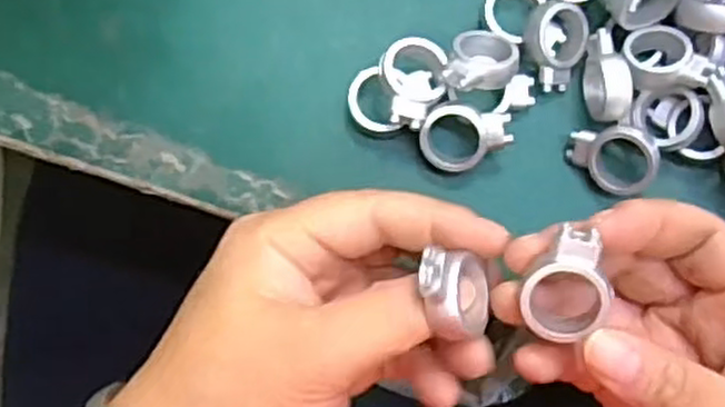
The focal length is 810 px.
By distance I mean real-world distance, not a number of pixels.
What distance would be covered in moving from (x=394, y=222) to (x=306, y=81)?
0.10 meters

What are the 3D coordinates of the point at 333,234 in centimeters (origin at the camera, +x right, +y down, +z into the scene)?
(-0.8, 0.9, 24.2)

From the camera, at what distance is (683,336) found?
9.73 inches

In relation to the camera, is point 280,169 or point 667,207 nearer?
point 667,207

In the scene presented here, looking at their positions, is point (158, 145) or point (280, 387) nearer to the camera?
point (280, 387)

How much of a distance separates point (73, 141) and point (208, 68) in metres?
0.06

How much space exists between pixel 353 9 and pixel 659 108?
127 mm

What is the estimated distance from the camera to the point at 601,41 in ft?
0.98

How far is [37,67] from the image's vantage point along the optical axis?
1.032 feet

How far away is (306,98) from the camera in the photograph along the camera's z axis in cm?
31.4

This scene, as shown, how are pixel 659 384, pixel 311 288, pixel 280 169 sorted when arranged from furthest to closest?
pixel 280 169, pixel 311 288, pixel 659 384

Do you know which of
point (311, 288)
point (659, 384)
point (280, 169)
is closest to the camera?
point (659, 384)

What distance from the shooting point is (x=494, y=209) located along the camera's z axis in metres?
0.31

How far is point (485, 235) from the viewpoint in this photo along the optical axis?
0.24m

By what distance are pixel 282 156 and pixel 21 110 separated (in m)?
0.10

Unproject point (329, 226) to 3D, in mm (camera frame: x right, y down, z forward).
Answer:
(-9, 7, 243)

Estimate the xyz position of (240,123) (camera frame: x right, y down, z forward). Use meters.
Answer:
(-0.046, -0.030, 0.313)

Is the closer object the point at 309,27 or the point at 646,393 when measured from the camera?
the point at 646,393

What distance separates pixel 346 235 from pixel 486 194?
0.292ft

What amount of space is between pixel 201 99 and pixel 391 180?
0.08 metres

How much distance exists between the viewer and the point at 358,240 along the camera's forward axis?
24.3cm

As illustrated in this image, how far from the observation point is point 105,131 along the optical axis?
1.023 ft

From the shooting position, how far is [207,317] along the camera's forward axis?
23.2 cm
